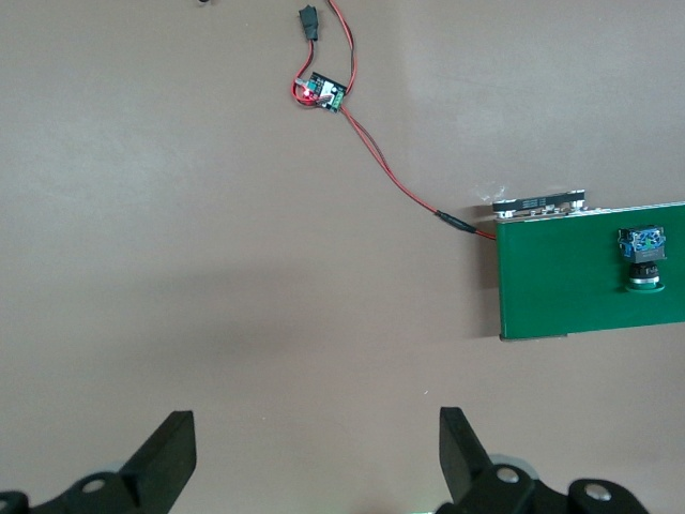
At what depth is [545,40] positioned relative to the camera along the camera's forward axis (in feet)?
1.707

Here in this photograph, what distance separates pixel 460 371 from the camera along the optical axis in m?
0.611

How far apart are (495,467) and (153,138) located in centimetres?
58.5

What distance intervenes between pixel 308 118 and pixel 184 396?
1.481 feet

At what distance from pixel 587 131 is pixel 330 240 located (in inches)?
14.53

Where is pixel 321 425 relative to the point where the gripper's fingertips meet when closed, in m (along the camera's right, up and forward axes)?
(-0.027, -0.189, 0.471)

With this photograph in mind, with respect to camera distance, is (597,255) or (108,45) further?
(108,45)

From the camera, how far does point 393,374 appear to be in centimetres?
61.5

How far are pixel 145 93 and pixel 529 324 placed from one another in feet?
1.917

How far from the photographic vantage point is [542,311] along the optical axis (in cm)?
51.6

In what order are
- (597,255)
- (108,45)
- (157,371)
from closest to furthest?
1. (597,255)
2. (108,45)
3. (157,371)

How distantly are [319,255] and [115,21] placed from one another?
1.320 ft

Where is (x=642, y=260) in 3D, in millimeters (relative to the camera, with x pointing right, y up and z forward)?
(350, 1, 485)

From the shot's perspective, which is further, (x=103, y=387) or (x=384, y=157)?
(x=103, y=387)

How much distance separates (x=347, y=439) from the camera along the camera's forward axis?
638 mm

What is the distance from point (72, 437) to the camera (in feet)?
2.143

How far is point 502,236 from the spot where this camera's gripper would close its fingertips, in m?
0.406

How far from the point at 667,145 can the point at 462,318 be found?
0.350m

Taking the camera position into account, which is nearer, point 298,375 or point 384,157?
point 384,157

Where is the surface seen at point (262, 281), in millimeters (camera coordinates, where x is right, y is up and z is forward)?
(-119, -28, 594)

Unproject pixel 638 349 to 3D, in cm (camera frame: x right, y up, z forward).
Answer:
(42.4, -12.7, 59.6)

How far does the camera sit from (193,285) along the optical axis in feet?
1.963

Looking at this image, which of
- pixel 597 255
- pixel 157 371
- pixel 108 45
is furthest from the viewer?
pixel 157 371

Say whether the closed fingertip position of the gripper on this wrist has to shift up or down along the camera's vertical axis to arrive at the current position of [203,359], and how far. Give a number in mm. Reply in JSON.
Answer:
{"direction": "down", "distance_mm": 84}

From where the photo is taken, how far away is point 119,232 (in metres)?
0.586

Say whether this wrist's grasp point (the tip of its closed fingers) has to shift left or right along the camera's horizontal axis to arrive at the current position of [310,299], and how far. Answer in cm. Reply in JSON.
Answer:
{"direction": "left", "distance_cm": 4.0}

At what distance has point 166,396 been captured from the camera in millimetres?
634
